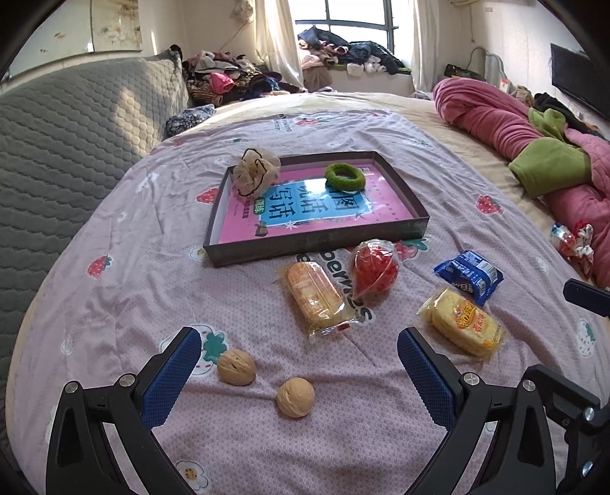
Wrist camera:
How do the point at (259, 219) and the shallow box at (313, 248) compare, which is closer to the camera? The shallow box at (313, 248) is the nearer one.
Is the point at (357, 208) at a shallower depth than the point at (316, 339)? Answer yes or no. No
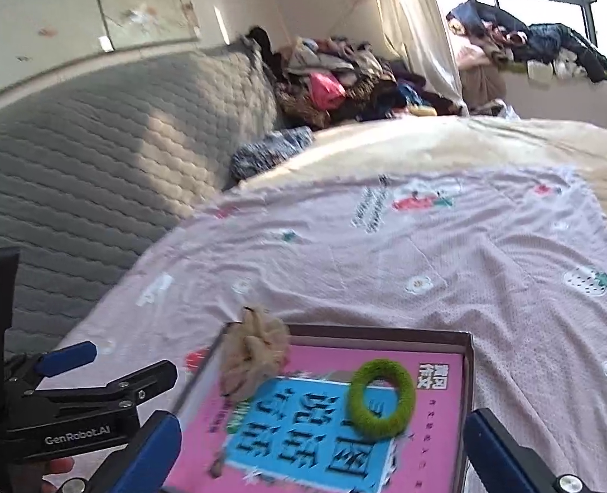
How do the box at (455, 423) and the point at (415, 383) compare, which is closer to the camera? The box at (455, 423) is the nearer one.
Is the point at (383, 29) at a shallower depth than the scrunchie at (253, 356)? Answer yes or no. No
